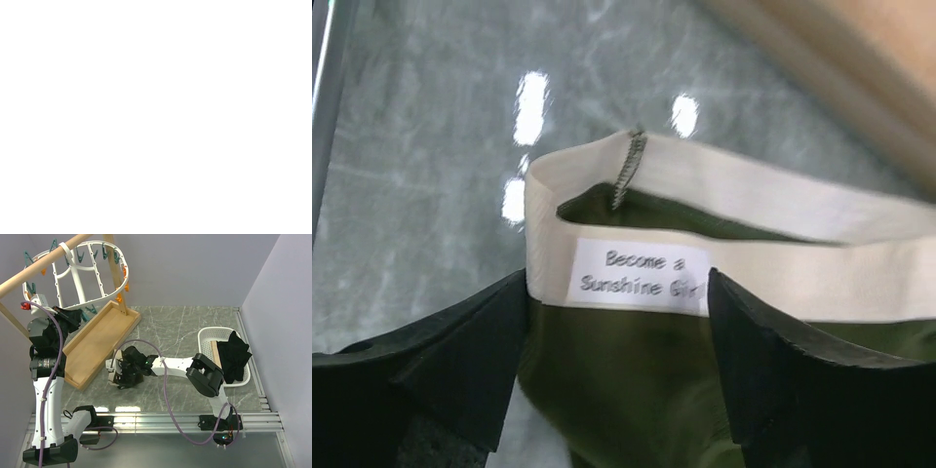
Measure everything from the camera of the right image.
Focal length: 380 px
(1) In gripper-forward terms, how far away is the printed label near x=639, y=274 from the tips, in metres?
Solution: 0.005 m
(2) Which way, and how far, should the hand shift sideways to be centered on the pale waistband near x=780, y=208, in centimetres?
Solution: 7.9 cm to the right
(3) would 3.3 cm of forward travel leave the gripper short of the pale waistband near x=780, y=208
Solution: yep
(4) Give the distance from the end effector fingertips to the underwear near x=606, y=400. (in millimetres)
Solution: 63 mm
